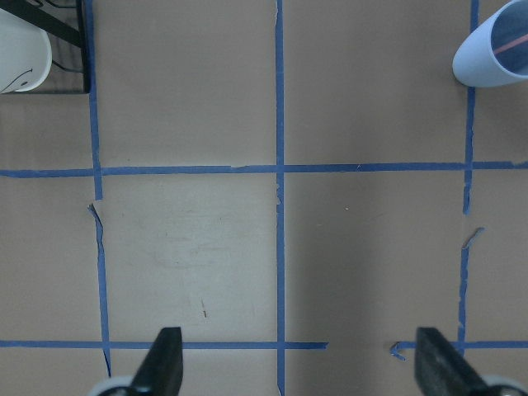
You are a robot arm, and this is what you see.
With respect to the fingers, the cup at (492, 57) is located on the right.
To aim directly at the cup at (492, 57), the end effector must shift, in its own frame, up.
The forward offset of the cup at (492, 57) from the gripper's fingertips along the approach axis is 9.5 inches.
